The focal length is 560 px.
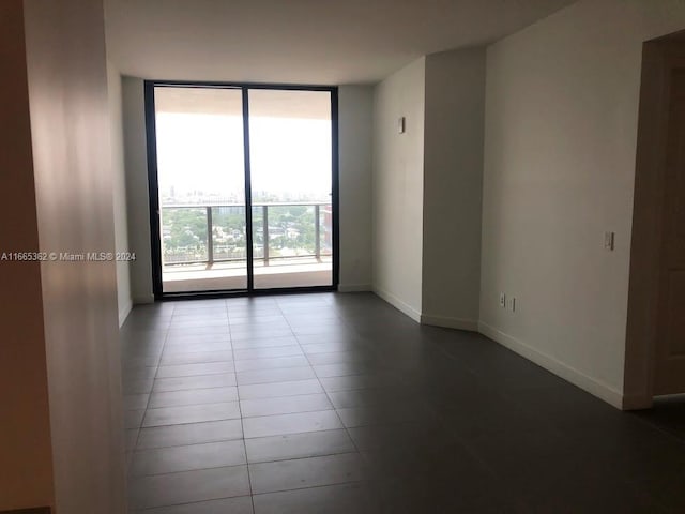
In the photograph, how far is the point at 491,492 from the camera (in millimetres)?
2547

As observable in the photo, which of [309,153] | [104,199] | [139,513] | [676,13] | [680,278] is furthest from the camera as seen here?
[309,153]

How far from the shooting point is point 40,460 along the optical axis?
35.4 inches

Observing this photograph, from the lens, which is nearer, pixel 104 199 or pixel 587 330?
pixel 104 199

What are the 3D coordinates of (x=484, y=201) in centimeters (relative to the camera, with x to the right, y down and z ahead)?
(132, -51, 519)

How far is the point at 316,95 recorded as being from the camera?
7160 mm

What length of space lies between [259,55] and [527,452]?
4.13 meters

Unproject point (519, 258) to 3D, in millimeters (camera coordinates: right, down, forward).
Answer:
(1470, 13, 4617)

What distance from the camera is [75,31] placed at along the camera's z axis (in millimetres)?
1309

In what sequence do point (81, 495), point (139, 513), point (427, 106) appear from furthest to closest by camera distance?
1. point (427, 106)
2. point (139, 513)
3. point (81, 495)

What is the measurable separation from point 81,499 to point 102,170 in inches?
36.9

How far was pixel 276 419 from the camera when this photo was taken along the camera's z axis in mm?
3344

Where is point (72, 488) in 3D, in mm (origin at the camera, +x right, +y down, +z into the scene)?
(-516, 442, 1062)

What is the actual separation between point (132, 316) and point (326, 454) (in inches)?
152

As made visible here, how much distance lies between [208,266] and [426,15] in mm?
4483

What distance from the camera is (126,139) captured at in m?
6.45

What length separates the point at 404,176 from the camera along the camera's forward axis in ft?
19.7

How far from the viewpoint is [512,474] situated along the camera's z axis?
8.82 feet

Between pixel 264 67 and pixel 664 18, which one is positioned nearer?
pixel 664 18

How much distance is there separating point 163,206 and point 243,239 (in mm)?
1068

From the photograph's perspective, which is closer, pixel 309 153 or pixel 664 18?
pixel 664 18

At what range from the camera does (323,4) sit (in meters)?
3.78

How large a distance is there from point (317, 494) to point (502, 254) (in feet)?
9.92
